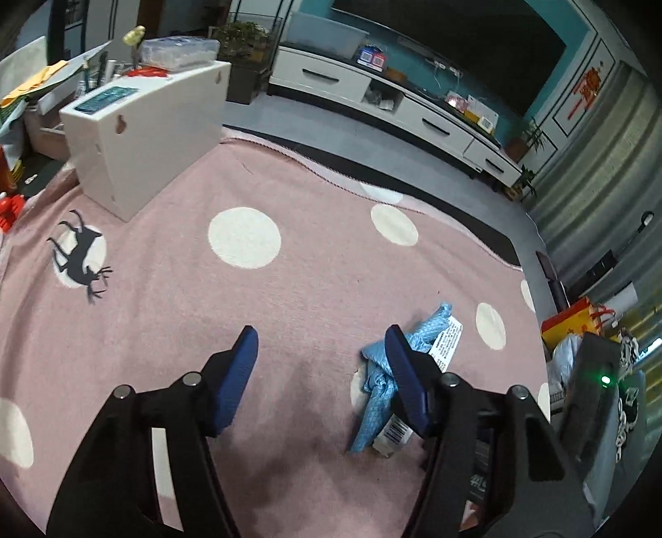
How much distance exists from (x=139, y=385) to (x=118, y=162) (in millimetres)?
179

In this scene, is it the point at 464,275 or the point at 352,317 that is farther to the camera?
the point at 464,275

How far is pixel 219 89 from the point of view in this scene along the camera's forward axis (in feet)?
0.75

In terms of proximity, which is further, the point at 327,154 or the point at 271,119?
the point at 271,119

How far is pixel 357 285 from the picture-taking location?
238mm

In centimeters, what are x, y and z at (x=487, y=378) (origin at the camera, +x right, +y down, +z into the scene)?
(19.1, 12.9, 22.8)

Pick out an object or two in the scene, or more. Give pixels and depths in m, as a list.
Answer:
- white TV bench [397,104]: 1.372 m
- pink rug [257,315]: 0.192 m
- white box [445,342]: 0.180 m
- blue cloth [377,385]: 0.175 m
- white cabinet [145,137]: 0.168 m

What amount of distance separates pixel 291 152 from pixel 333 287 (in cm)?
20.4

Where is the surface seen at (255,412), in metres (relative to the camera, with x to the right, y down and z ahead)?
(-0.046, 0.101, 0.151)

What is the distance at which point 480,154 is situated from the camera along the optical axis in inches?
59.80

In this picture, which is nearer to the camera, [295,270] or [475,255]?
[295,270]

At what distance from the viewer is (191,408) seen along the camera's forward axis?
0.05m

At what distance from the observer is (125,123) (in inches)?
5.35

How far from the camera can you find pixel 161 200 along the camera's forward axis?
21.7cm

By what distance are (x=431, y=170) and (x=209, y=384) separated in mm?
1721

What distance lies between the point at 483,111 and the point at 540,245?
1.28 meters

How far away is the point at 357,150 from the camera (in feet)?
4.19

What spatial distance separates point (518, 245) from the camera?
1.43 meters
